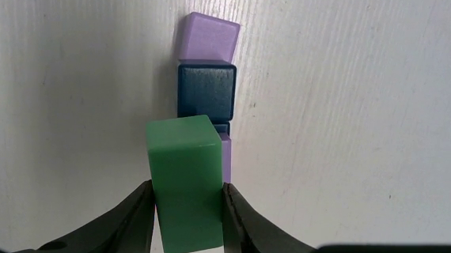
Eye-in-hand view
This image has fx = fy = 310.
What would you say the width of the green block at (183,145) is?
Roughly 2.9 cm.

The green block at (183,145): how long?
Roughly 6.2 cm.

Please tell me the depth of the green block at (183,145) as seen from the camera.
Roughly 12.3 cm.

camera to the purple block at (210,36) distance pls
Roughly 17.8 cm.

